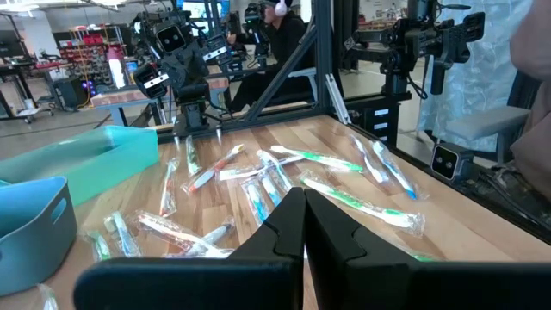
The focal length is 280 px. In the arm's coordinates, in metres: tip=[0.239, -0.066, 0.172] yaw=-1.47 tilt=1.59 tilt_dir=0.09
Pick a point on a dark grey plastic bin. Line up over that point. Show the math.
Dark grey plastic bin: at (35, 233)
Spot straight below the gripper: below the image
Error right in the image ≈ -0.286 m
Error up in the image ≈ 0.163 m
Image right, in the arm's axes = (cos(yaw), sin(yaw)) = (cos(-1.47), sin(-1.47)) = (0.101, -0.995)
Image up, in the arm's axes = (-sin(yaw), cos(yaw)) = (0.995, 0.101)
Move = error right · image right + error up · image up = -0.286 · (0.101, -0.995) + 0.163 · (0.995, 0.101) = (0.133, 0.301) m
New position = tip + move = (0.239, -0.066) + (0.133, 0.301) = (0.372, 0.235) m
Length of the move = √(0.133² + 0.301²) = 0.329 m
Lined up before the move (within 0.02 m)? 0.329 ≥ 0.02, so no
